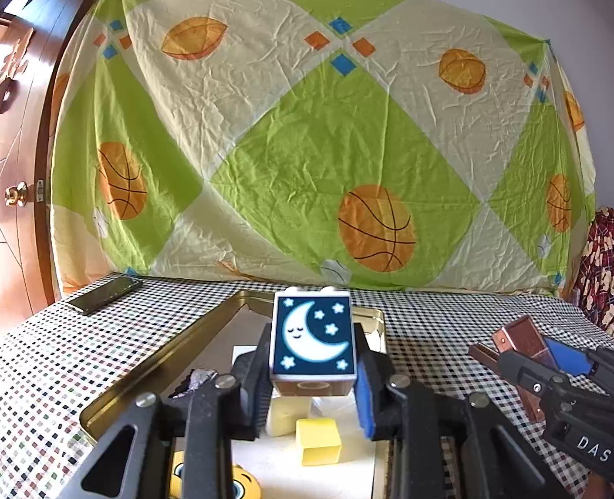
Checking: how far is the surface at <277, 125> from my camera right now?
42.0 cm or so.

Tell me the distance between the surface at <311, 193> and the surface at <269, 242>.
About 11.8 cm.

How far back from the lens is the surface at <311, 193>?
Approximately 45.1 cm.

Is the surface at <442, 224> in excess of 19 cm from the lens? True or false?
true

